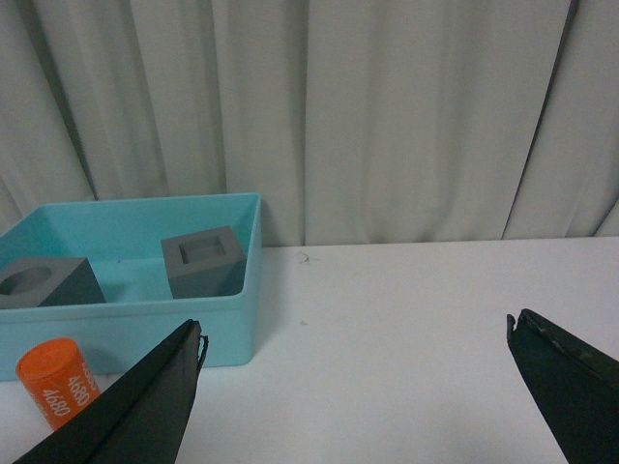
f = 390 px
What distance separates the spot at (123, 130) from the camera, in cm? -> About 51.2 centimetres from the camera.
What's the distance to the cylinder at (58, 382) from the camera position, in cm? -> 32.0 centimetres.
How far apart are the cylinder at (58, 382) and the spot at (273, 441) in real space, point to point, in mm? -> Roughly 191 millimetres.
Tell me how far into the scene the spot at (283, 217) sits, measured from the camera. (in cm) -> 59.7 centimetres from the camera.
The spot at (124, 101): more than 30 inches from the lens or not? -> no
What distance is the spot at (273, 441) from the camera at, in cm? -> About 34.9 centimetres.
